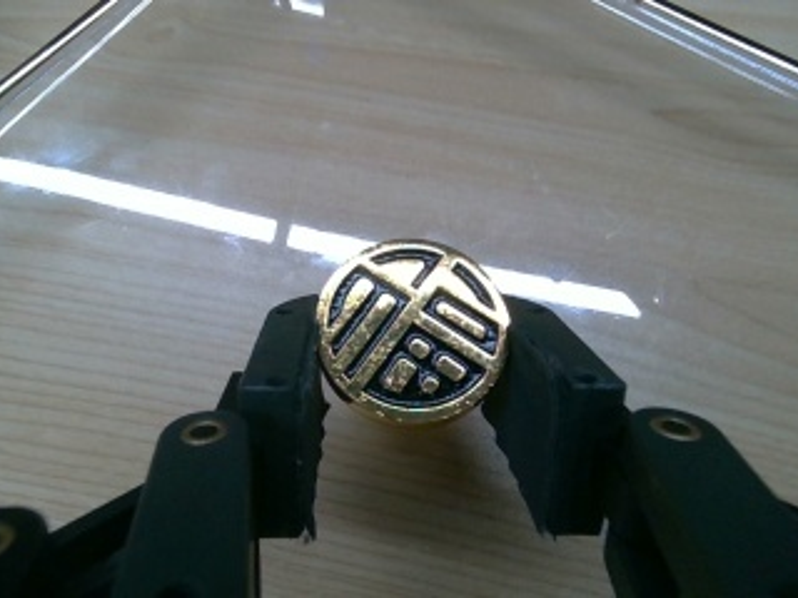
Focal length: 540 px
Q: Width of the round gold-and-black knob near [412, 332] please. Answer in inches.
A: I'd put it at 1.2 in.
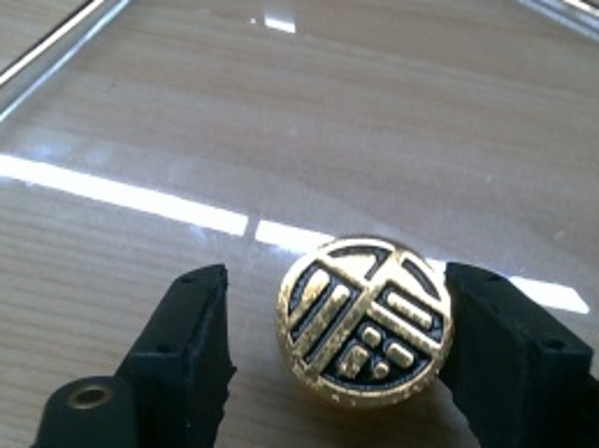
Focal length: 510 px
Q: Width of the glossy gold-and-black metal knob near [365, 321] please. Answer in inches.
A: I'd put it at 1.1 in.
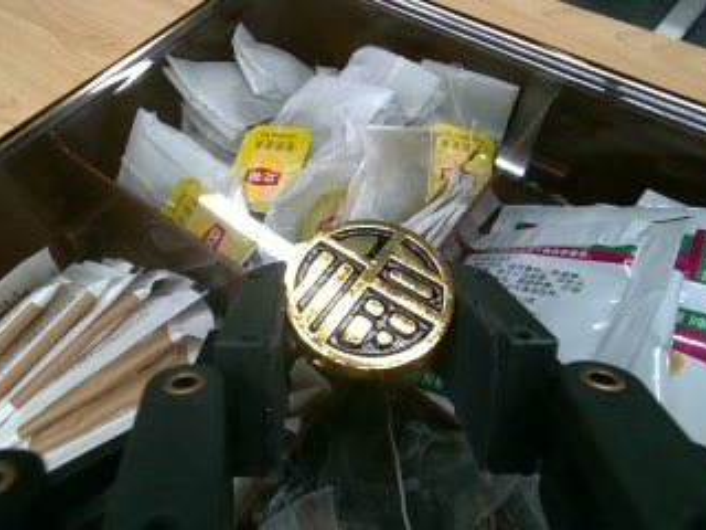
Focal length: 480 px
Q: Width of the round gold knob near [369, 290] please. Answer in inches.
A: I'd put it at 1.2 in.
